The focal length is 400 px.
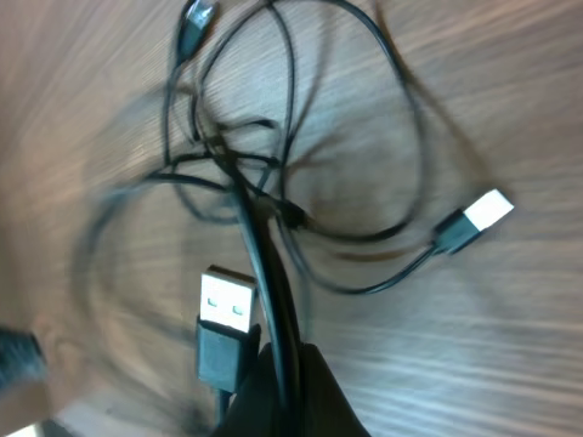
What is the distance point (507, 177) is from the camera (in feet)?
0.525

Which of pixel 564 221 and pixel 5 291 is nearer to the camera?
pixel 564 221

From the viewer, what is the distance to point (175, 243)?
34.3 centimetres

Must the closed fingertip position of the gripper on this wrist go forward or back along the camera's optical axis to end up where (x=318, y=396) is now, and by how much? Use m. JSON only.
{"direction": "back", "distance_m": 0.029}

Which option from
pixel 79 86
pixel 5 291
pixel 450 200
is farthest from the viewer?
pixel 5 291

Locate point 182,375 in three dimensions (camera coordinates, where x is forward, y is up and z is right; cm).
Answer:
(38.9, -15.6, -10.7)

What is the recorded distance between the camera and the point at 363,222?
21.1cm

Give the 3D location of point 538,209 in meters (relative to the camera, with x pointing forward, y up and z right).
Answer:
(0.155, 0.004, 0.098)

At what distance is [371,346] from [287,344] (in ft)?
0.541

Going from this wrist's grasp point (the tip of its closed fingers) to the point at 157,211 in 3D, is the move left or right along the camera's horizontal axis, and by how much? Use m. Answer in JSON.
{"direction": "left", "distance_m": 0.120}

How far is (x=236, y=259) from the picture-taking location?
291mm

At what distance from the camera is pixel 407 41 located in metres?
0.175

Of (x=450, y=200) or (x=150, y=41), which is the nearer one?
(x=450, y=200)

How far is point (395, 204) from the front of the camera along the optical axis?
7.72 inches

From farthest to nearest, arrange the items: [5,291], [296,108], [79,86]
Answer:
[5,291]
[79,86]
[296,108]

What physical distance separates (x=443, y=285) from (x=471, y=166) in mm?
58

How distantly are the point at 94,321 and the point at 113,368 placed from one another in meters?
0.068

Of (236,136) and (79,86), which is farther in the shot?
(79,86)

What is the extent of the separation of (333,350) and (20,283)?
761 millimetres

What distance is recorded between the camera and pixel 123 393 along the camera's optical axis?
51.6 centimetres

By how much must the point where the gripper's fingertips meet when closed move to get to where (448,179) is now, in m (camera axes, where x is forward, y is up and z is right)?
(0.081, 0.052, 0.070)

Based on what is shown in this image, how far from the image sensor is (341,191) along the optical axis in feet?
0.708

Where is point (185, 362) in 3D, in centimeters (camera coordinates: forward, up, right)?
(38.1, -13.9, -10.2)

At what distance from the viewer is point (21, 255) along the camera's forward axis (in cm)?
71.7

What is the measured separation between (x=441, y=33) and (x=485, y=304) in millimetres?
120

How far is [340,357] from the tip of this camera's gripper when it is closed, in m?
0.160

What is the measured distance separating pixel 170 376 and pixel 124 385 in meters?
0.140
